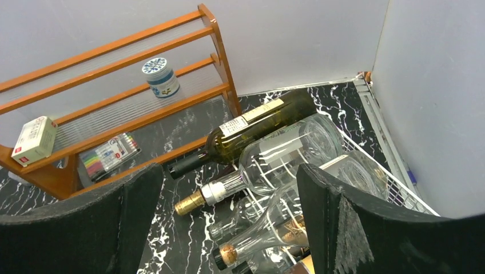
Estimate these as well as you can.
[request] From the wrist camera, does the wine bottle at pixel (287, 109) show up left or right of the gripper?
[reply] Right
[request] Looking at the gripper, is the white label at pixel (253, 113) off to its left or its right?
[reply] Right
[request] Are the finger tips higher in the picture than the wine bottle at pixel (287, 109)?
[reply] No
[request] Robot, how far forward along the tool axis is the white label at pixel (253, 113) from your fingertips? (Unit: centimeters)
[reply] Approximately 24.1 centimeters
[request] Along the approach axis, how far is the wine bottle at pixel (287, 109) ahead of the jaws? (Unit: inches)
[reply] Approximately 9.7 inches
